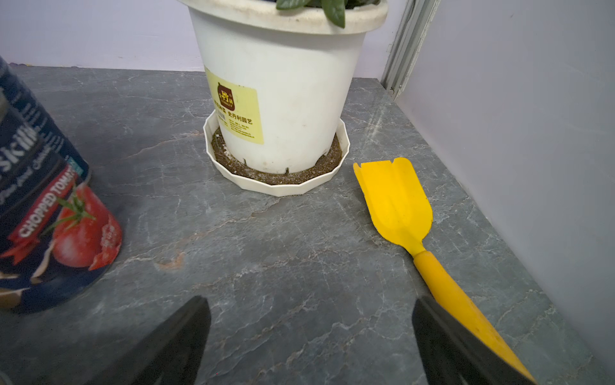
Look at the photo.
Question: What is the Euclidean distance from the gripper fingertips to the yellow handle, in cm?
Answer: That's about 13.1 centimeters.

